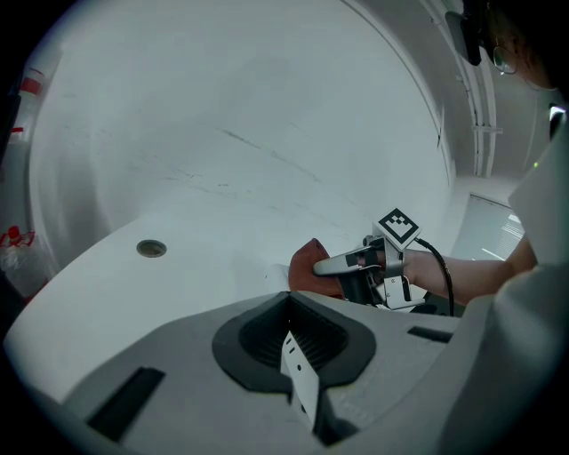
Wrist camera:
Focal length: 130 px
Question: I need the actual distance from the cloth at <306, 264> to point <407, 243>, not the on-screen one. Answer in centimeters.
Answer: That's roughly 17.3 cm.

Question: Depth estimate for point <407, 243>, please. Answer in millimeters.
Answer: About 163 mm from the camera.

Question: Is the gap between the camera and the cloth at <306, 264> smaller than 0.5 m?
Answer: Yes.

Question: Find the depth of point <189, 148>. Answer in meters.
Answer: 0.276 m from the camera.

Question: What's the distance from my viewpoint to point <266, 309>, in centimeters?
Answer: The depth is 7.7 cm.

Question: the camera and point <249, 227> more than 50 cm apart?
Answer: No.

